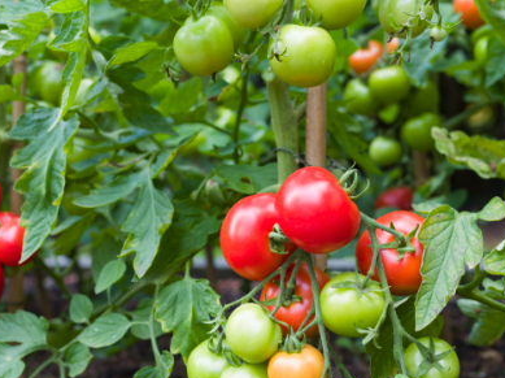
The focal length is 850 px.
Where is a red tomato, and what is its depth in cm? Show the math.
Pixel: (316, 211)
Opposite edges: (291, 174), (342, 246)
Span in pixels = sqrt((342 - 291)^2 + (246 - 174)^2) = 88 px
Actual span ≈ 6.2 cm
Depth = focal length * actual span / span in pixels = 850 * 6.2 / 88 = 59.9 cm
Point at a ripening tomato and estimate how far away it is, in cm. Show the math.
Pixel: (252, 238)
Opposite edges: (252, 195), (253, 281)
Span in pixels = sqrt((253 - 252)^2 + (281 - 195)^2) = 86 px
Actual span ≈ 6.5 cm
Depth = focal length * actual span / span in pixels = 850 * 6.5 / 86 = 64.2 cm
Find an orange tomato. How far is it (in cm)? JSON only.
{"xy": [296, 373], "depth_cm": 60.8}
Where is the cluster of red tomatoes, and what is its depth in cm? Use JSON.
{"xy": [283, 324], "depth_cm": 63.1}
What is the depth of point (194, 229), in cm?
77.5
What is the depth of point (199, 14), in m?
0.659
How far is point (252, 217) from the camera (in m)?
0.646
